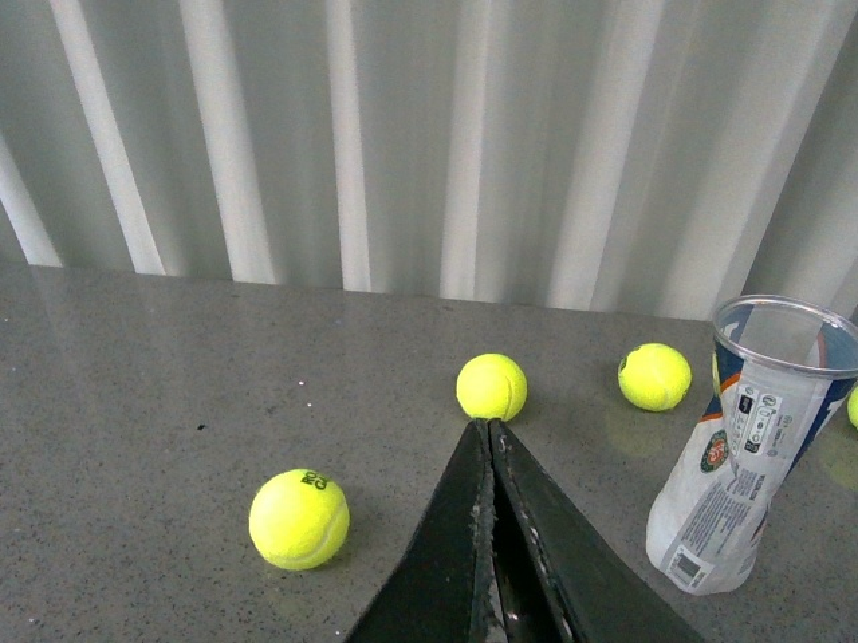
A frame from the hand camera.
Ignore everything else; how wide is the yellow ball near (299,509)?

6.6 cm

